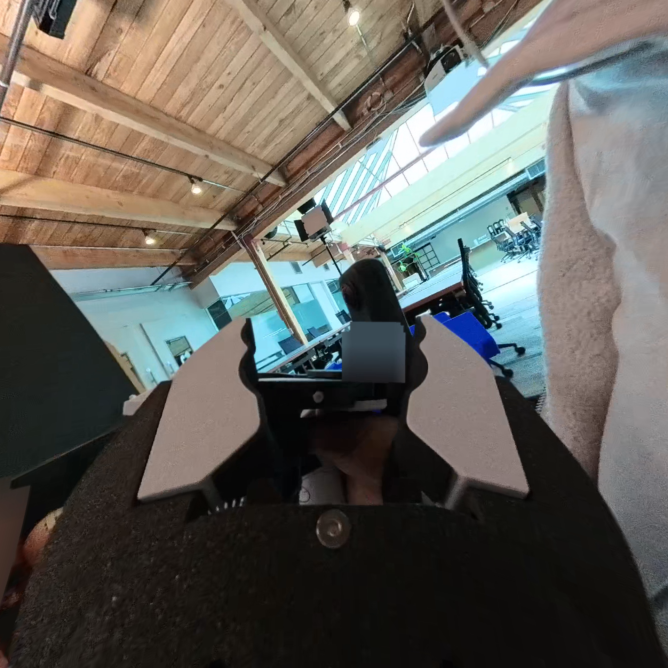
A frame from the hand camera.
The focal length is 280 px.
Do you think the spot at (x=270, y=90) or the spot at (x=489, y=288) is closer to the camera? the spot at (x=270, y=90)
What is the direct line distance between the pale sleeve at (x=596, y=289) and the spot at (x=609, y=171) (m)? around 0.05 metres
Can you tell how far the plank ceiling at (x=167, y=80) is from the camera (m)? around 2.48 metres
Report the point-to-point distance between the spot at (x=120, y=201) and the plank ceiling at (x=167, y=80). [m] around 1.52 metres
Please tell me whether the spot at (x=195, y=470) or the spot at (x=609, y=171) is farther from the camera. the spot at (x=609, y=171)
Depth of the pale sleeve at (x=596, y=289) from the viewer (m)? around 0.13 metres
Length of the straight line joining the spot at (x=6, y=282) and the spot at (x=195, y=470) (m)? around 0.67 metres
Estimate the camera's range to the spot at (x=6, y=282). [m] around 0.47 metres
